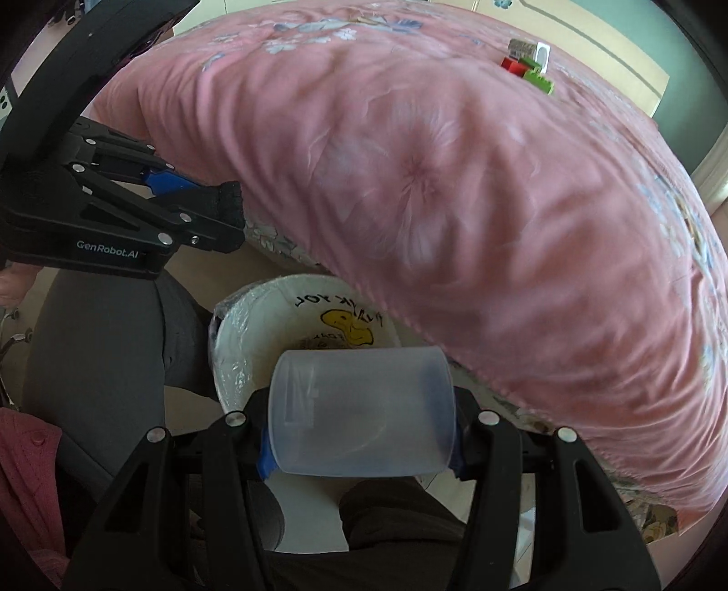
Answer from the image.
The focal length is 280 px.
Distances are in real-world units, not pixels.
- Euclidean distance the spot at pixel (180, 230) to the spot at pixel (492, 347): 21.0 cm
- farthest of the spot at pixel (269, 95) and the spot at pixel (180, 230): The spot at pixel (269, 95)
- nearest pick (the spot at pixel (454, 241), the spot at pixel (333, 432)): The spot at pixel (333, 432)
